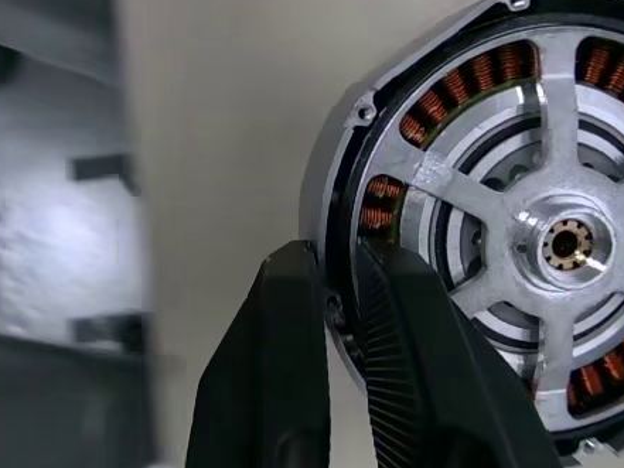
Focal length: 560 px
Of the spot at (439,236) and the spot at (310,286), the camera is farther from the spot at (439,236).
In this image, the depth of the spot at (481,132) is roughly 9.7 cm.
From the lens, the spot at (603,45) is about 9.7 cm away.
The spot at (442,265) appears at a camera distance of 10.0 cm.
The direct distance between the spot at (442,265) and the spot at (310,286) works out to 3.3 cm.
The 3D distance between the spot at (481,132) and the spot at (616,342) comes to 4.4 cm.
